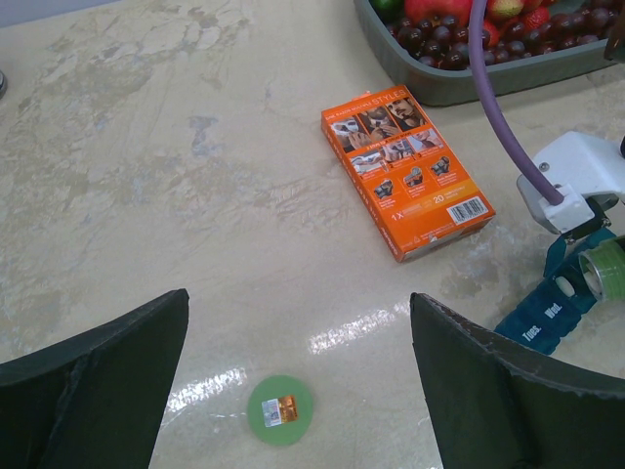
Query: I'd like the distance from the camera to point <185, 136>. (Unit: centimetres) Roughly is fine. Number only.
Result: 41
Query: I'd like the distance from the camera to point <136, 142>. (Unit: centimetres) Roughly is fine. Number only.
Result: 41
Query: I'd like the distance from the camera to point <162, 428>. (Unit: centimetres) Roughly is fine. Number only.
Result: 29
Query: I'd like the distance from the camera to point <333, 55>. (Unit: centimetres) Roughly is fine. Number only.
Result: 46
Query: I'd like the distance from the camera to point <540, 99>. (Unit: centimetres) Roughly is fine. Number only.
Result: 44
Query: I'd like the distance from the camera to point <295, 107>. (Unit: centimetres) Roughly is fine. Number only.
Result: 43
